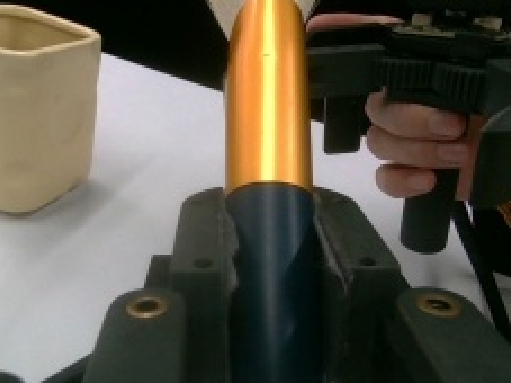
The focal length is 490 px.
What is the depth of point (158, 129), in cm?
46.5
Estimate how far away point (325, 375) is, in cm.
7.7
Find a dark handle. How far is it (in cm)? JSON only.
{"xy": [428, 208], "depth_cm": 25.3}
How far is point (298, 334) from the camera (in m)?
0.08
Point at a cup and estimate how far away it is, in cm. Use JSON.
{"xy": [10, 91], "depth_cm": 26.2}
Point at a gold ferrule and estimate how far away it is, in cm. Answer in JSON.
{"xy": [266, 79], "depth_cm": 9.2}
